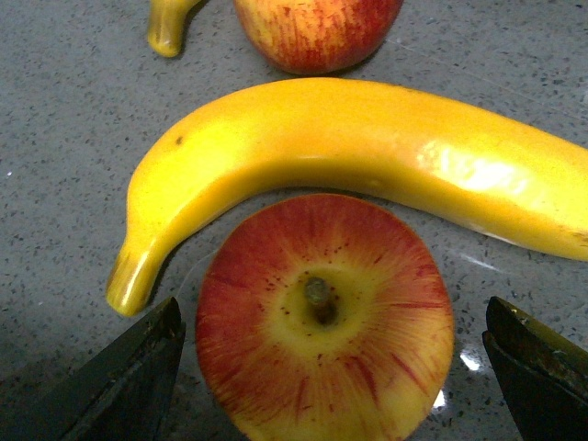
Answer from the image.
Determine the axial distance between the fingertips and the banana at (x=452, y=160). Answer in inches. 1.4 in.
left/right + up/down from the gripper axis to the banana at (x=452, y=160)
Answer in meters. 0.042 m to the right, 0.029 m up.
